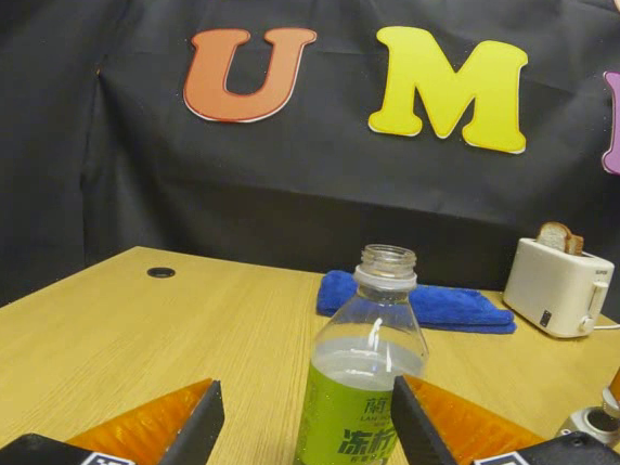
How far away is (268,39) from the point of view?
0.618m

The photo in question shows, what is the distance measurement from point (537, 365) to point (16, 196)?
0.968 meters

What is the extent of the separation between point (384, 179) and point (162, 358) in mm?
492

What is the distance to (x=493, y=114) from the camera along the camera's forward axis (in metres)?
0.576

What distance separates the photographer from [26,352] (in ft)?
0.805

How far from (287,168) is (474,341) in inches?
18.09

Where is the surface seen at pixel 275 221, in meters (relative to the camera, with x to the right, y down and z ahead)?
(-0.065, -0.024, 0.655)

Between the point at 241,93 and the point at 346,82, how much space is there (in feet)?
0.688

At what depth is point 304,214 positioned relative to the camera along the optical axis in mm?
644

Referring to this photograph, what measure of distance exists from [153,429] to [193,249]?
0.637 meters

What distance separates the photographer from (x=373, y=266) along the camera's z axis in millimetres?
143

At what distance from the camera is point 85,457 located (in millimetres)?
61

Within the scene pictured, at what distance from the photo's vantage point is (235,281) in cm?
57.6

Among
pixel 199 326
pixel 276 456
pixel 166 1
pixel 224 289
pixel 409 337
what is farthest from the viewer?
pixel 166 1

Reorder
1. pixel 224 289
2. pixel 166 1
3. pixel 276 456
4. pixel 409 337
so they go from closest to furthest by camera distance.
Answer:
pixel 409 337 → pixel 276 456 → pixel 224 289 → pixel 166 1

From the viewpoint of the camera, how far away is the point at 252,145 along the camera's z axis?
2.095ft

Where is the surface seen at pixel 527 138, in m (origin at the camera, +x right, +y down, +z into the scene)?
(0.437, -0.220, 0.576)

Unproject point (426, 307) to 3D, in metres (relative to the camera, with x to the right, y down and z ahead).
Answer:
(0.178, 0.129, 0.497)

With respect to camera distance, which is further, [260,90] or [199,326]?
[260,90]

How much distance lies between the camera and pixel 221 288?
0.527 meters

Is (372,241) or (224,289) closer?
(224,289)

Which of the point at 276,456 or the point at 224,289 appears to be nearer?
the point at 276,456

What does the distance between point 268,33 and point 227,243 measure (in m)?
0.514
